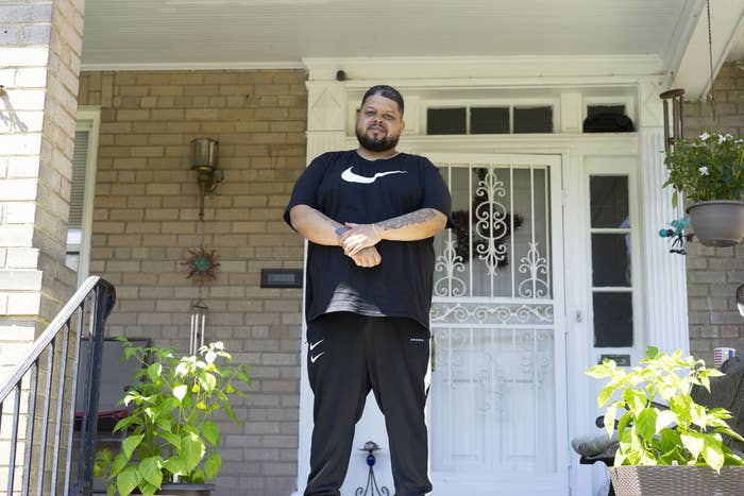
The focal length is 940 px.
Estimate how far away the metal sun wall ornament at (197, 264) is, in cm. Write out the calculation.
Endpoints: (180, 264), (220, 264)
Real size ≈ 23.2 cm
Size in the image = 220 − 180 = 40 px
Distance from the camera = focal length × real size / size in the image = 940 × 23.2 / 40 = 545.2 cm
